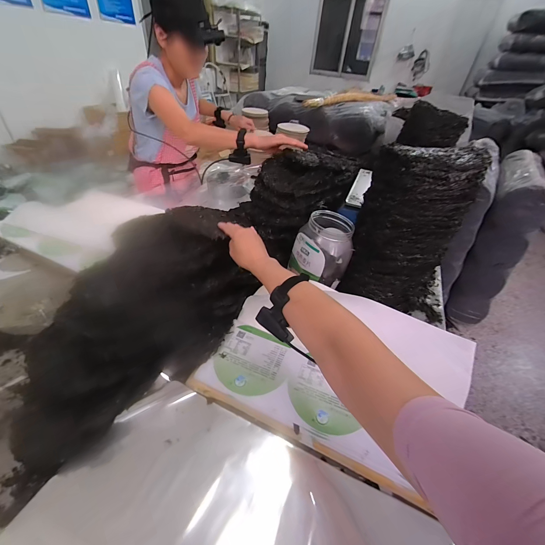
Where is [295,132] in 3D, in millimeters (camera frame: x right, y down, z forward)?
(109, -673, 1272)

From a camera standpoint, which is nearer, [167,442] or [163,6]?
[167,442]

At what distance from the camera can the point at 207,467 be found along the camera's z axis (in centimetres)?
42.3

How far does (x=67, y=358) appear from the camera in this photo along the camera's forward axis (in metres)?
0.46

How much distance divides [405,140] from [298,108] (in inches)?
26.48

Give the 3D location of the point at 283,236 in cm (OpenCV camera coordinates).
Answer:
(3.0, -9.5, 70.5)

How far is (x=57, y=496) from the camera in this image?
0.36 m

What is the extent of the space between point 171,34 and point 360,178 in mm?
790

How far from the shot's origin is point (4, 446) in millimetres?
408

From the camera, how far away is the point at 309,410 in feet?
1.57

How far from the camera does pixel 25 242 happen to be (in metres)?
0.73

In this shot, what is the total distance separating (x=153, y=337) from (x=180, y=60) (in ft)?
3.14

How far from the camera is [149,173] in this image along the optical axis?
1140 mm

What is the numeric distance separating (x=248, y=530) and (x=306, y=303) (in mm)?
344

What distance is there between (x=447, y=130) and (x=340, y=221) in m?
0.66

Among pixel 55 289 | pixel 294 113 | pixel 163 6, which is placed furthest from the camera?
pixel 294 113

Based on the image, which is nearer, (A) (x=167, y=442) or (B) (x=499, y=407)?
(A) (x=167, y=442)

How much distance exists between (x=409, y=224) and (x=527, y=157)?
1482mm

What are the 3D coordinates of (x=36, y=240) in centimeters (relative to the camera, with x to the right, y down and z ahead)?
(-65.3, -8.9, 73.2)

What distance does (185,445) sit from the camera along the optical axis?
43.4 cm

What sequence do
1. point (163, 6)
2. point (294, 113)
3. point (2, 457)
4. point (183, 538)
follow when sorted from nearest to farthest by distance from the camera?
1. point (183, 538)
2. point (2, 457)
3. point (163, 6)
4. point (294, 113)

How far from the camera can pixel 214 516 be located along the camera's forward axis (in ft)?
1.27

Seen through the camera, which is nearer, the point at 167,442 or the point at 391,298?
the point at 167,442
